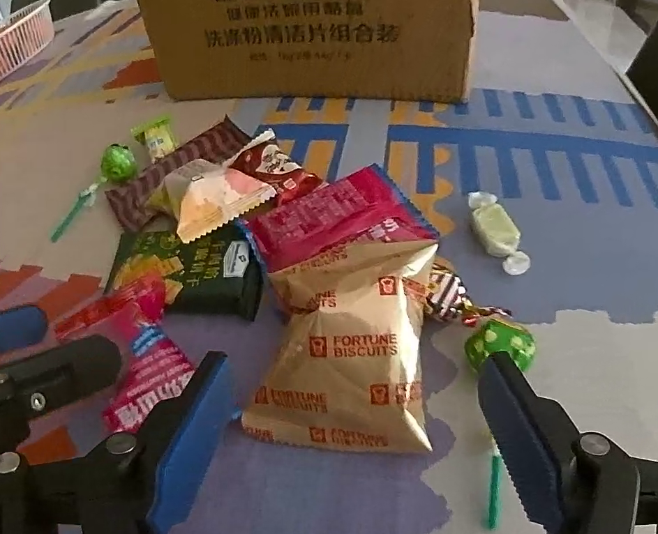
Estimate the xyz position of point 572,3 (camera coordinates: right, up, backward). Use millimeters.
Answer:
(1756, 1912, -2327)

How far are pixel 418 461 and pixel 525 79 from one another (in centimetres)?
28.5

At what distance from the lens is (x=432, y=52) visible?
0.237 metres

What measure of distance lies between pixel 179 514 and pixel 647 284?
20.8cm

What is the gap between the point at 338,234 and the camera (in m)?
0.184

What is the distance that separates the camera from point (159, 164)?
248 mm

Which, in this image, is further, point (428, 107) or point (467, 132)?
point (428, 107)

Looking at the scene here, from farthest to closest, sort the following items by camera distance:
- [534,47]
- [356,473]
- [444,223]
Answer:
[534,47] → [444,223] → [356,473]

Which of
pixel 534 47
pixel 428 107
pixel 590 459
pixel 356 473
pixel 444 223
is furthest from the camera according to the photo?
pixel 534 47

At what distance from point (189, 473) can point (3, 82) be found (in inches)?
28.21

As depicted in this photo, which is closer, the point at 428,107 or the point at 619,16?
the point at 428,107

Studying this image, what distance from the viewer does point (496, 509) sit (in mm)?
121

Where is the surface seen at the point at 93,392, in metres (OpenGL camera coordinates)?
(-0.078, -0.042, -0.122)

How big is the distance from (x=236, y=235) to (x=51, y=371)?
10.9cm

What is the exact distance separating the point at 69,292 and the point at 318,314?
0.518 ft

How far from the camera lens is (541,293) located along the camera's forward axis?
17.3 centimetres

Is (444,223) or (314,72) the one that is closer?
(444,223)

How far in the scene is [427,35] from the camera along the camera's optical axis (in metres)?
0.228

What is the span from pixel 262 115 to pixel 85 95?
233mm

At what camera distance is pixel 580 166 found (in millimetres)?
219

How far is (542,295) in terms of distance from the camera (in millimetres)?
172

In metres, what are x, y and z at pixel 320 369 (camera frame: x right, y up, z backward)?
(-0.003, -0.033, -0.135)

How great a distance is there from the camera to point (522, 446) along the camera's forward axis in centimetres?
8.1
